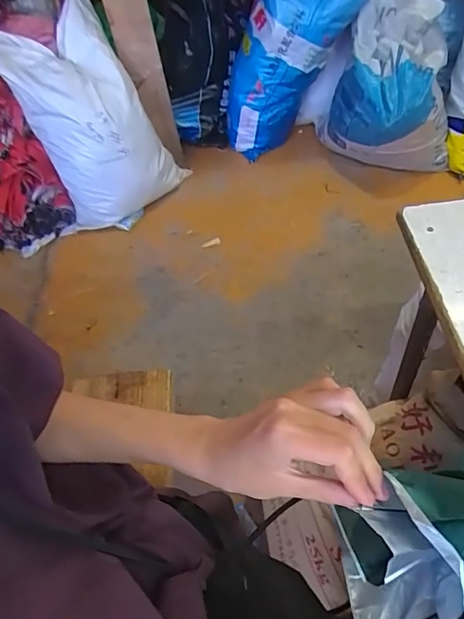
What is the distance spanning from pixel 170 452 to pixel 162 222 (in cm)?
165.8

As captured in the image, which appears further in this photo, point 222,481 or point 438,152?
point 438,152

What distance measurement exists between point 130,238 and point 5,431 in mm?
1568

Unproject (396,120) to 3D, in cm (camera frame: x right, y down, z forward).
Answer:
(59.9, -67.8, 161.6)

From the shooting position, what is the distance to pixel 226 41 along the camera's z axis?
2.11 meters

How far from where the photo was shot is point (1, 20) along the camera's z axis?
2.01 metres

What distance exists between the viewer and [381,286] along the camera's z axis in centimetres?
147.4

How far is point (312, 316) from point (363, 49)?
1.10 meters

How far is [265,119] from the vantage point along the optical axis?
1.98 meters

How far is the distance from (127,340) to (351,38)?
4.587 ft

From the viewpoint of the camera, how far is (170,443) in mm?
332

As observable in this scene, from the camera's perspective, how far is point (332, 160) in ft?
6.62

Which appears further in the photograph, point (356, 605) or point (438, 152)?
point (438, 152)

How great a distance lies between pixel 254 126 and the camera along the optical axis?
6.453ft

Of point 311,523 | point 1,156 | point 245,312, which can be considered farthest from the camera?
point 1,156

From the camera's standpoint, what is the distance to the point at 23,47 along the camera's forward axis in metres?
1.66

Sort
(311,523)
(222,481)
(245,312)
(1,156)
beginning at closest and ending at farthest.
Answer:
(222,481)
(311,523)
(245,312)
(1,156)

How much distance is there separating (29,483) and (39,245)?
5.482 ft

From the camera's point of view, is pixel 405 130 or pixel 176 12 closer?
pixel 405 130

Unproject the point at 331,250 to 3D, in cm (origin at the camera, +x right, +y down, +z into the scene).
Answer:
(37.5, -21.4, 165.1)

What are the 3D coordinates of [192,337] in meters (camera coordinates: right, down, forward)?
(-0.120, 0.096, 1.498)

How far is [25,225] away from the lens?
182.2 centimetres

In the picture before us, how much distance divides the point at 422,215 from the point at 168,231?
1367mm
